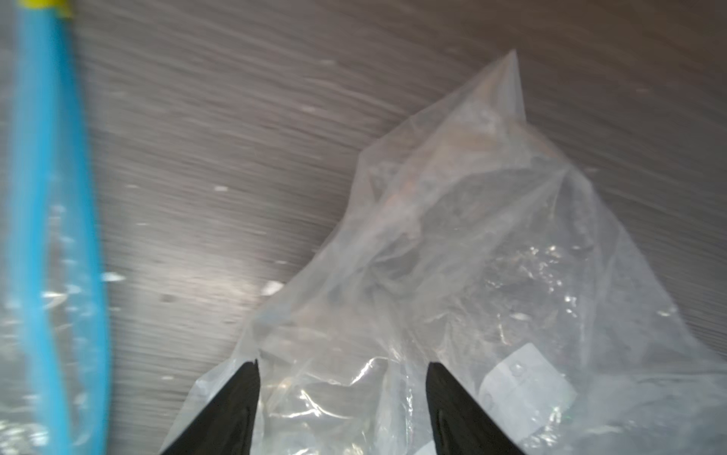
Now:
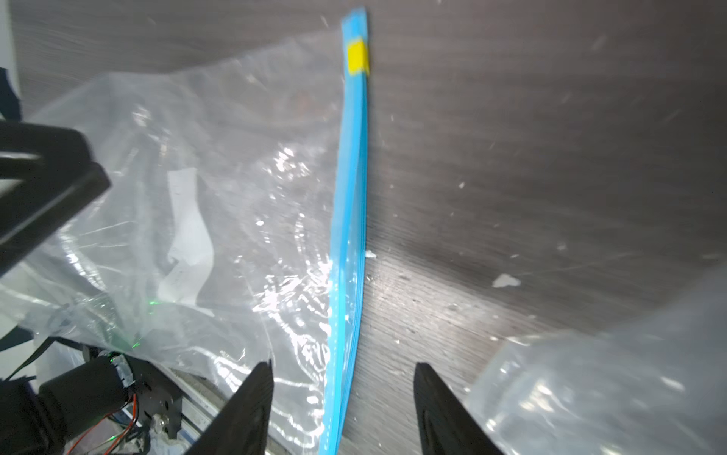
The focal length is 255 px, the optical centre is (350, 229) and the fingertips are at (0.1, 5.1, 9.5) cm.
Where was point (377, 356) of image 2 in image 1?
[141, 402]
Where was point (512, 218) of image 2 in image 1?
[276, 224]
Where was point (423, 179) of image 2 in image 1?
[175, 179]
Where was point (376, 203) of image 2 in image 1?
[111, 208]
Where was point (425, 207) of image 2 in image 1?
[182, 214]
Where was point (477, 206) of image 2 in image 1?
[241, 213]
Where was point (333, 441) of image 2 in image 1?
out of view
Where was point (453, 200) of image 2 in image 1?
[214, 205]
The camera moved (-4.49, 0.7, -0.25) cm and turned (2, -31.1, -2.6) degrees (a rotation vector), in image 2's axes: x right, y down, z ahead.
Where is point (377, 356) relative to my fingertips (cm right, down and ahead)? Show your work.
In image 1: (141, 402)
Lens distortion: small
With the camera's turn undone = (141, 402) rotated by (-2, 31.1, 2.6) degrees = (305, 369)
Disparity in x = 305 - 377 = -72 px
Pixels from centre = 305 - 350 = -45 px
Depth = (focal length · move right - pixels from centre · move ahead) / disparity = (255 · (-4.49) - (-45) · (-0.25)) / (-72) = (-1144.95 - 11.25) / (-72) = -1156.2 / (-72) = 16.1 cm
Right of the camera ≈ 1.7 cm
Down from the camera ≈ 7.4 cm
Offset = (right, down, depth) - fingertips = (1.7, 7.4, 16.1) - (0.1, 5.1, 9.5) = (1.6, 2.3, 6.6) cm
Between the fingers? no
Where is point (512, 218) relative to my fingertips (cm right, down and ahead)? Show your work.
In image 1: (276, 224)
Lens distortion: small
With the camera's turn undone = (276, 224) rotated by (-2, 31.1, 2.6) degrees = (418, 233)
Disparity in x = 418 - 512 = -94 px
Pixels from centre = 418 - 350 = 68 px
Depth = (focal length · move right - pixels from centre · move ahead) / disparity = (255 · (-4.49) - 68 · (-0.25)) / (-94) = (-1144.95 - (-17)) / (-94) = -1127.95 / (-94) = 12.0 cm
Right of the camera = (x - centre x) · depth / focal length = (512 - 350) · 12.0 / 255 = 7.6 cm
Down from the camera = (y - centre y) · depth / focal length = (218 - 229) · 12.0 / 255 = -0.5 cm
Offset = (right, down, depth) - fingertips = (7.6, -0.5, 12.0) - (0.1, 5.1, 9.5) = (7.5, -5.6, 2.5) cm
Between the fingers? no
